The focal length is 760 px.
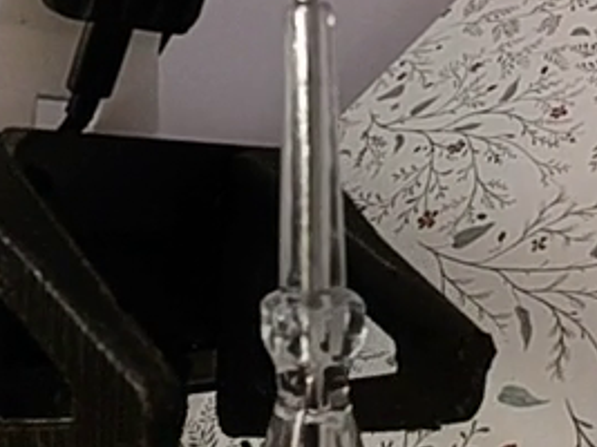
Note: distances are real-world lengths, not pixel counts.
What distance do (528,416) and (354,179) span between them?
0.32 m

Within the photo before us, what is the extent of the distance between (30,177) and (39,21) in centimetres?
3.6

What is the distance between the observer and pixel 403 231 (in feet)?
1.87

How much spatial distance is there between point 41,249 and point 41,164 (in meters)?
0.05

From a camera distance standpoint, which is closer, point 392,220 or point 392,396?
point 392,396

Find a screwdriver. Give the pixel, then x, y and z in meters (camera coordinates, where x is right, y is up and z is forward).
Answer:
[302,153], at (0.001, 0.009, 0.101)

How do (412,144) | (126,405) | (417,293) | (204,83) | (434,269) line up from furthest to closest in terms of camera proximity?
(204,83), (412,144), (434,269), (417,293), (126,405)

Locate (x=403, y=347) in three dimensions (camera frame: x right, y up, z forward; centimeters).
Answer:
(1.7, -2.1, 12.7)

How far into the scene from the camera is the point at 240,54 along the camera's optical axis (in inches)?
29.77

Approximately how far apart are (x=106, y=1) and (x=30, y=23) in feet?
0.06

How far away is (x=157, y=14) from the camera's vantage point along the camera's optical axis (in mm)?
158

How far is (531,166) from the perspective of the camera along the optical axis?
52.1cm

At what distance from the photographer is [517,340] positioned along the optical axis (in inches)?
16.74

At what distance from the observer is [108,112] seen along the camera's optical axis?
0.550 feet

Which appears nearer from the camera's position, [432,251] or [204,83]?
[432,251]

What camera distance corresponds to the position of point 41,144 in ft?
0.47

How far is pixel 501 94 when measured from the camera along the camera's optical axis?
606 millimetres

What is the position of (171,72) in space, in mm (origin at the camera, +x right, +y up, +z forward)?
(-126, 148, 737)
